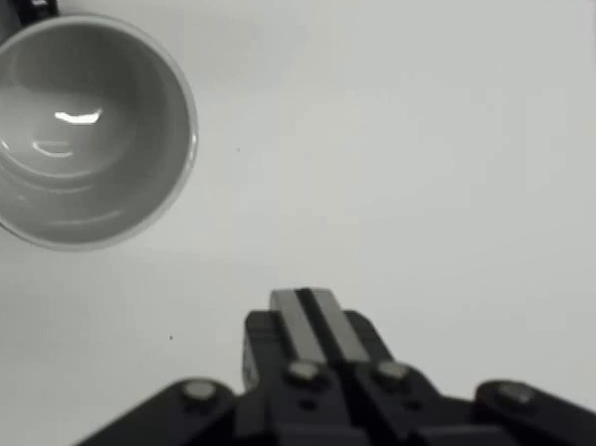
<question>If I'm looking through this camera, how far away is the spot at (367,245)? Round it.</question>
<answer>0.41 meters from the camera.</answer>
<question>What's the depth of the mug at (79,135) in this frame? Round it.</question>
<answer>About 0.33 meters from the camera.</answer>
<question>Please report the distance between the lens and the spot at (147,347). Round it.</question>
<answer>0.38 meters.</answer>
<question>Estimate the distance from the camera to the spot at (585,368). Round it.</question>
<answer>0.49 meters from the camera.</answer>
